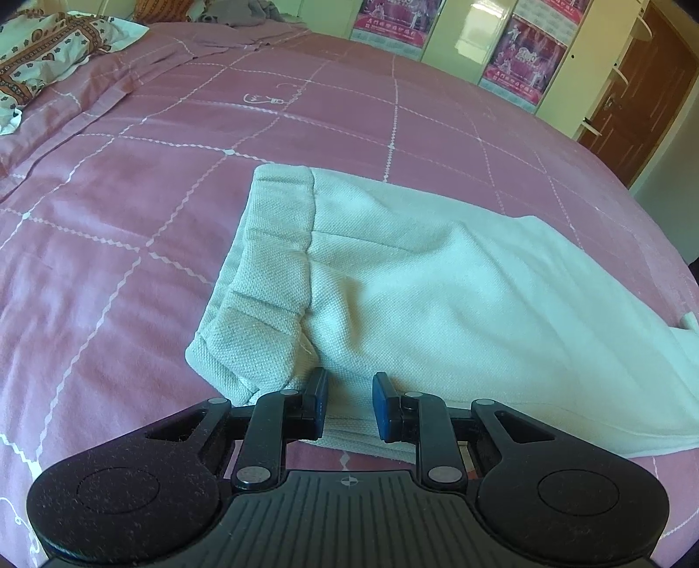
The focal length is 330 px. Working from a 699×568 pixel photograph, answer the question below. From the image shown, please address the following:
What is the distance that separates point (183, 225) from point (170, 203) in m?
0.03

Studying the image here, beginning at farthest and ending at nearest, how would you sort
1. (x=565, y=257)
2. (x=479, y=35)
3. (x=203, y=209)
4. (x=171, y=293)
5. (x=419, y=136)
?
(x=479, y=35) → (x=419, y=136) → (x=565, y=257) → (x=203, y=209) → (x=171, y=293)

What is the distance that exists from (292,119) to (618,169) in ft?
10.40

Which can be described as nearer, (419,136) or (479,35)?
(419,136)

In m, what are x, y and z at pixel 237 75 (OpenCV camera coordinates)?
(-0.191, -0.387, 0.433)

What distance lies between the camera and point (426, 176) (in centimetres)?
36.8

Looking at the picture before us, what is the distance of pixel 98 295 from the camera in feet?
0.52

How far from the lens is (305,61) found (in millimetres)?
541

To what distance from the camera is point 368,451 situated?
0.14 metres

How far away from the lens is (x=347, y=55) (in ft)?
2.37

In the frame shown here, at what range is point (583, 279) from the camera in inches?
11.91

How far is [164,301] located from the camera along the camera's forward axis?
168mm

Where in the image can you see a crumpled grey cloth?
(258, 11)

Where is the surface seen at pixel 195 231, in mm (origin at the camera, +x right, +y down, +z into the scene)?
(-110, -51, 209)

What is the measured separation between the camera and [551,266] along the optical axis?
0.29 m

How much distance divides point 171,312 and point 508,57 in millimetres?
2069

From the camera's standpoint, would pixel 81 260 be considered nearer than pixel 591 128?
Yes

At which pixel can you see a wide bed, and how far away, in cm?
[305,114], 39.0 cm

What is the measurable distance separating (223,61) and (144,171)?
0.41 meters

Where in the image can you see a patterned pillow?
(47, 57)
